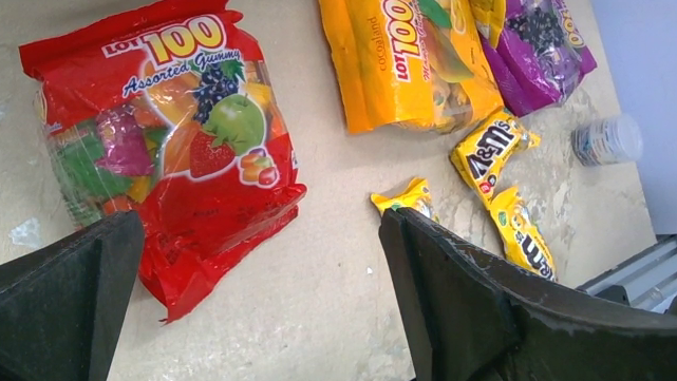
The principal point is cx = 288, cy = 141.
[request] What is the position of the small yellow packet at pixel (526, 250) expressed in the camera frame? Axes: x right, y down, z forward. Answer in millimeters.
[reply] [238, 109, 450]
